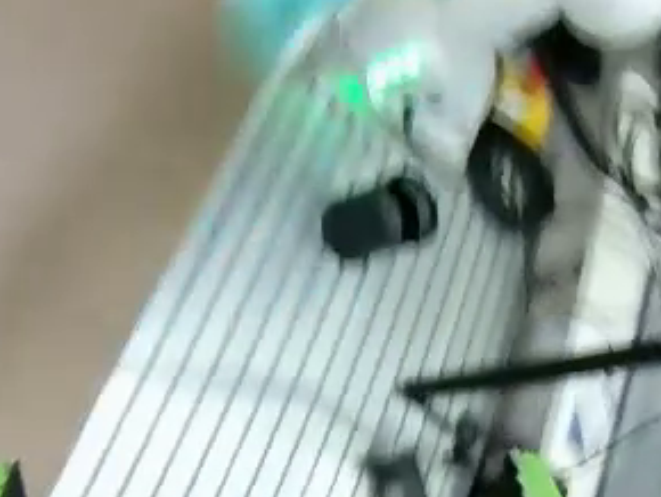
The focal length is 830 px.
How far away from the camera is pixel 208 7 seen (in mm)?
681

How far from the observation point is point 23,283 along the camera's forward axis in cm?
53.4

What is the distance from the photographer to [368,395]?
2.927ft

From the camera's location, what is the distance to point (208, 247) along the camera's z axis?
804mm

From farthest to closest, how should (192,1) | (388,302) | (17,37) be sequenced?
(388,302) → (192,1) → (17,37)

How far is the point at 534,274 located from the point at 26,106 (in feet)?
2.475

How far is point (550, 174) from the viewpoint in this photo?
1.141 meters

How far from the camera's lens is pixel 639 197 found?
45.00 inches

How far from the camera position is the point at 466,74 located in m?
0.944

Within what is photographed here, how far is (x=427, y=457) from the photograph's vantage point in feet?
3.008

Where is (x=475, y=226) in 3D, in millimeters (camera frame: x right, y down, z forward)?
(189, -28, 1063)

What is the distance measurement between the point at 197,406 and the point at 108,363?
8.36 inches

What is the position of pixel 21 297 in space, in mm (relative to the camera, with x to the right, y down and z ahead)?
(-208, 34, 532)

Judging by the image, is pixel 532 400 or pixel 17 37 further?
pixel 532 400

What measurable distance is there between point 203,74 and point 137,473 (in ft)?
1.167

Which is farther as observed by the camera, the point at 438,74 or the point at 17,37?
the point at 438,74

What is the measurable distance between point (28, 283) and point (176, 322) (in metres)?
0.242

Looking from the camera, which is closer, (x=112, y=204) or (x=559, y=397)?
(x=112, y=204)

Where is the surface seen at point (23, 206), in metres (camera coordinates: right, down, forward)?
(-0.211, -0.029, 0.544)

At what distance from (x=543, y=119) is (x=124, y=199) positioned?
67.5cm

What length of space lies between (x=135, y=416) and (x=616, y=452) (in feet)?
1.991

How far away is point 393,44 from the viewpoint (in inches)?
36.63

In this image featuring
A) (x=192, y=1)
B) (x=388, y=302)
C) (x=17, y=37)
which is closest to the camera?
(x=17, y=37)
